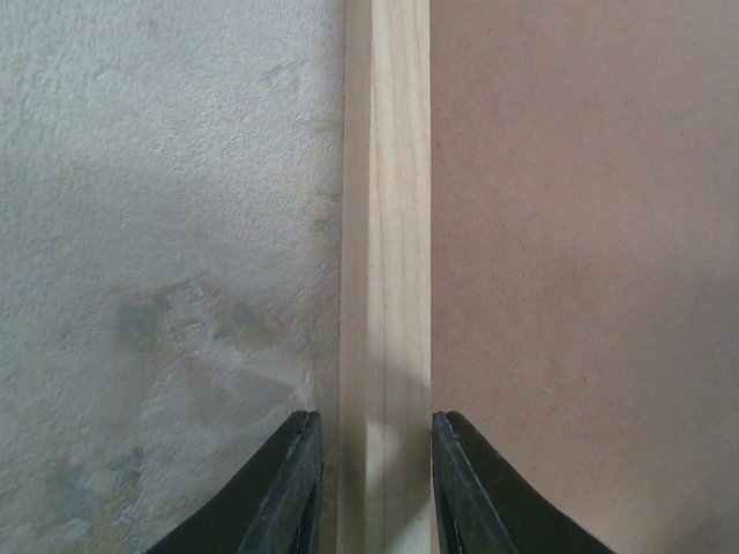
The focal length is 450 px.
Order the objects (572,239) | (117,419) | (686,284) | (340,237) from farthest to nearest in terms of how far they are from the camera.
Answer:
(686,284) → (572,239) → (340,237) → (117,419)

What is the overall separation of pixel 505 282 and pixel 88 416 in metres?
0.097

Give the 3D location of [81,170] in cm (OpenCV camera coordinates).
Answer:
(-5.5, -2.0, 8.4)

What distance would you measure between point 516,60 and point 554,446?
0.349 feet

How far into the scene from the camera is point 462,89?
116 mm

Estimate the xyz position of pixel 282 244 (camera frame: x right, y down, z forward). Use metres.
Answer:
(-0.020, -0.008, 0.100)

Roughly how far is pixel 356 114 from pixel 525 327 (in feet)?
0.226

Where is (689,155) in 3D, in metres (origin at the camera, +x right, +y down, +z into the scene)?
(0.113, -0.044, 0.159)

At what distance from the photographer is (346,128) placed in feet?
0.347

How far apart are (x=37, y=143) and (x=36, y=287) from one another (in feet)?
0.087

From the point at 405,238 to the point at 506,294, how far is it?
3.8 centimetres

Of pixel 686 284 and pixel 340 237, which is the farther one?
pixel 686 284

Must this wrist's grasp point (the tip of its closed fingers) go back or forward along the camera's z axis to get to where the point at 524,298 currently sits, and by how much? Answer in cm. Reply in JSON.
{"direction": "forward", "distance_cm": 2.4}

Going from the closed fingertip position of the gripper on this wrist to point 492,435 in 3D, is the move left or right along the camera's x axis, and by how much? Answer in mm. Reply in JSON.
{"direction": "right", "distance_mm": 29}

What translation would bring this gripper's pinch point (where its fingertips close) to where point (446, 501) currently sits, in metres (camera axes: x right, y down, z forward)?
(0.012, 0.007, -0.013)

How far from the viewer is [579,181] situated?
0.435ft

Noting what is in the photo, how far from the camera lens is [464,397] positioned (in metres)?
0.109

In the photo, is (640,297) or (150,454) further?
(640,297)

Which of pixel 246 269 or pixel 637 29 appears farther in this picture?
pixel 637 29

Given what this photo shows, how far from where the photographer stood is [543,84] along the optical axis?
12.9cm

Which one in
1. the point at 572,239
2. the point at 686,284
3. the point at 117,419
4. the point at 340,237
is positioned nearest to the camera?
the point at 117,419

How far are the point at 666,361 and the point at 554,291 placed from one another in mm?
53

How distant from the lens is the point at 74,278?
0.082 m

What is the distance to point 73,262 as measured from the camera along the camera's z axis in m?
0.082

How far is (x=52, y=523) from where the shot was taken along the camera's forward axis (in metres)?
0.078

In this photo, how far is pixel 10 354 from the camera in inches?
3.04

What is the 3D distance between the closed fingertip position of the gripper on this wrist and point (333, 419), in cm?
1.2
